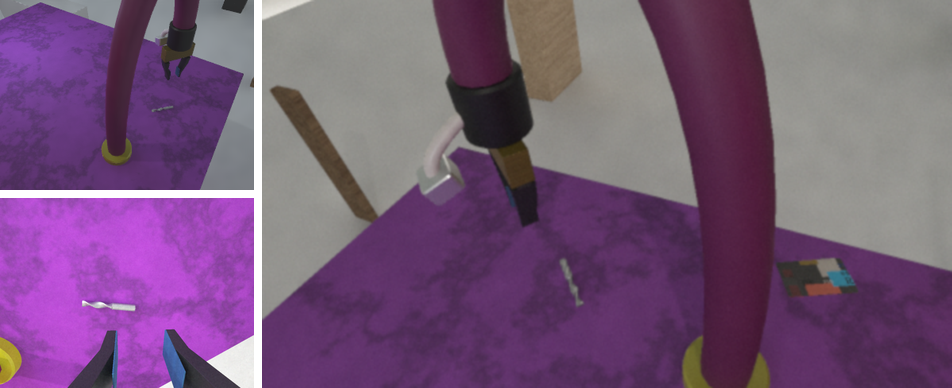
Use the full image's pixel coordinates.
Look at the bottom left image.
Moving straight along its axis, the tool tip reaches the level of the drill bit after 11.8cm.
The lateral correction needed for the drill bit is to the left.
